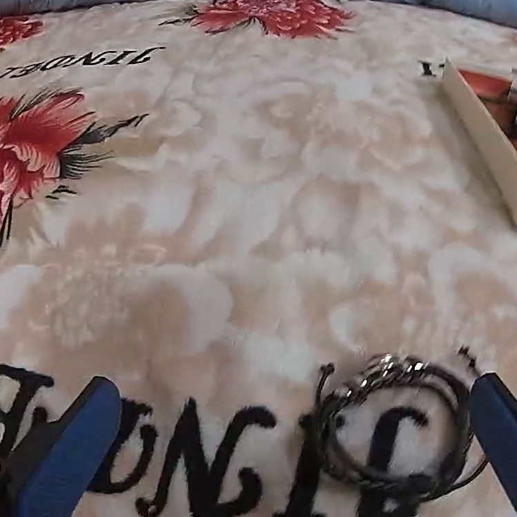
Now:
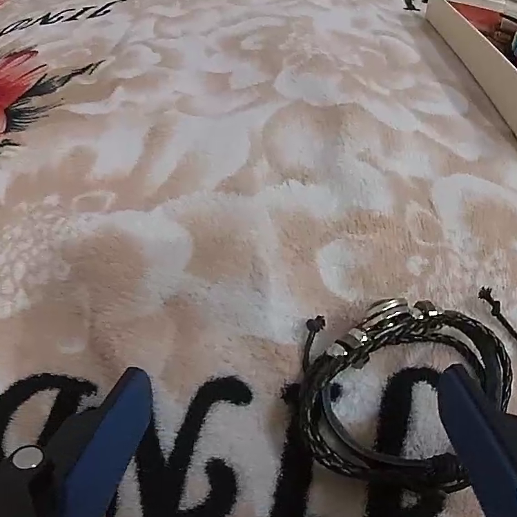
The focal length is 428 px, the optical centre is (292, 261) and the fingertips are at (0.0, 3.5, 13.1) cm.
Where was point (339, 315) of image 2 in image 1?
[345, 363]
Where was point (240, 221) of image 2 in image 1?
[270, 282]
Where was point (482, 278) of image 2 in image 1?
[462, 338]
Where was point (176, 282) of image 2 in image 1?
[218, 330]
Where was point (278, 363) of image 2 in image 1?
[297, 397]
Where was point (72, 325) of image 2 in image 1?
[131, 358]
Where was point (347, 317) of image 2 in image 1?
[352, 365]
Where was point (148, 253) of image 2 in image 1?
[195, 305]
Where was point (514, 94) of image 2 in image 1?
[509, 172]
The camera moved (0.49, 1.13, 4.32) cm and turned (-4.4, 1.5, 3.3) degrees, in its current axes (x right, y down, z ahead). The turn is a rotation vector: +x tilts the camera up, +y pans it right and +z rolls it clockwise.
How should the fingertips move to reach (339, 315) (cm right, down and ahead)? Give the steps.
In image 1: (345, 363)
Lens distortion: too large to triangulate
Depth by eye ~ 15.0 cm
Right of the camera = (x - centre x) * depth / focal length = (339 - 292) * 15.0 / 428 = 1.6 cm
Down from the camera = (y - centre y) * depth / focal length = (315 - 261) * 15.0 / 428 = 1.9 cm
From the fingertips = (right, down, depth) - fingertips = (1.6, 1.9, 15.0) - (0.0, 3.5, 13.1) = (1.6, -1.6, 1.9) cm
Between the fingers? no
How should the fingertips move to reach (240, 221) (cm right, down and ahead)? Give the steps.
In image 1: (270, 282)
Lens distortion: small
Without the rotation = (270, 282) rotated by (4.4, -1.5, -3.3) degrees = (259, 251)
Shift in y = 251 - 221 = 30 px
Pixels from centre = 251 - 261 = -10 px
Depth = (focal length * move down - pixels from centre * move ahead) / shift = (428 * 1.13 - (-10) * 4.32) / 30 = (483.64 - (-43.2)) / 30 = 526.84 / 30 = 17.6 cm
Right of the camera = (x - centre x) * depth / focal length = (240 - 292) * 17.6 / 428 = -2.1 cm
Down from the camera = (y - centre y) * depth / focal length = (221 - 261) * 17.6 / 428 = -1.6 cm
From the fingertips = (right, down, depth) - fingertips = (-2.1, -1.6, 17.6) - (0.0, 3.5, 13.1) = (-2.1, -5.1, 4.5) cm
Between the fingers? no
